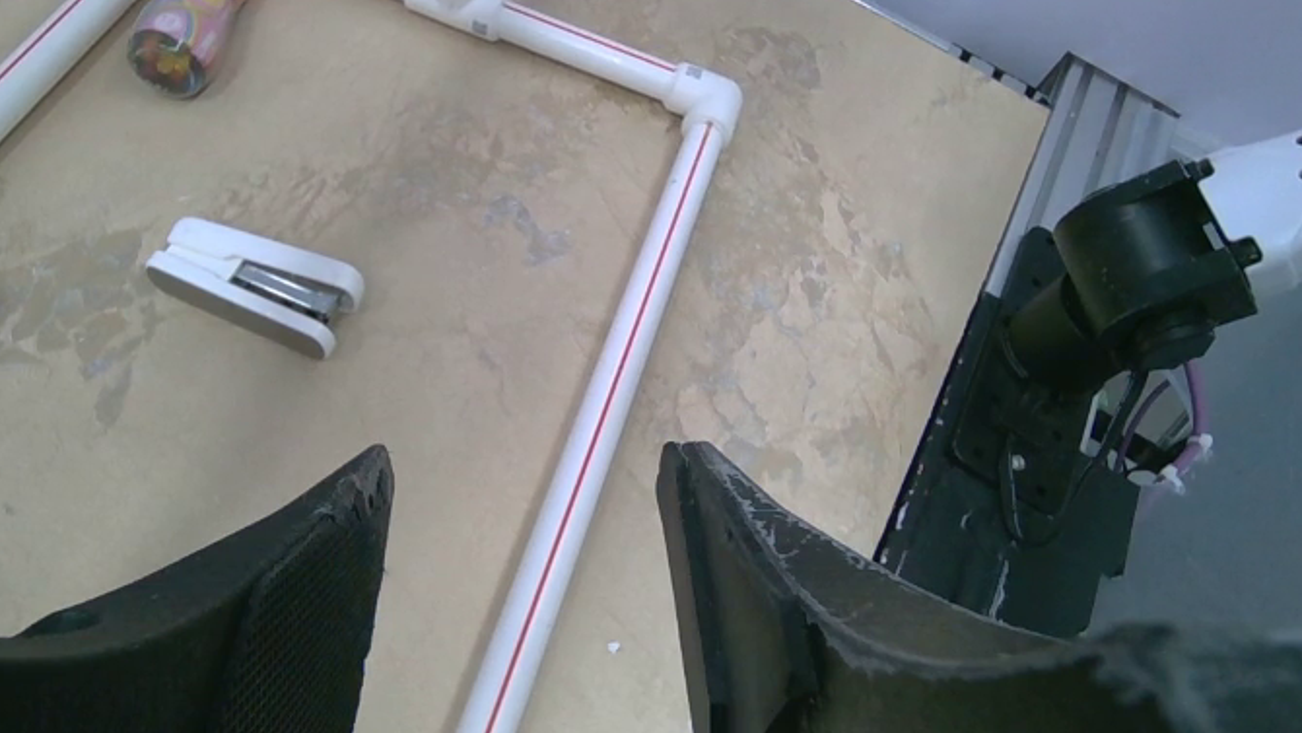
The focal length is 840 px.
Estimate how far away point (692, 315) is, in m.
0.493
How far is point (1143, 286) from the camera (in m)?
0.391
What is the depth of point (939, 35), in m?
0.704
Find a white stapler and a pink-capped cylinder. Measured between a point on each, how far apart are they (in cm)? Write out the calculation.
White stapler: at (251, 279), depth ~ 42.8 cm
Pink-capped cylinder: at (183, 26), depth ~ 47.2 cm
Difference across the image ~ 15.7 cm
Depth difference = 47.2 - 42.8 = 4.4 cm
Total distance = sqrt(difference across the image**2 + depth difference**2) = sqrt(15.7**2 + 4.4**2) = 16.3 cm
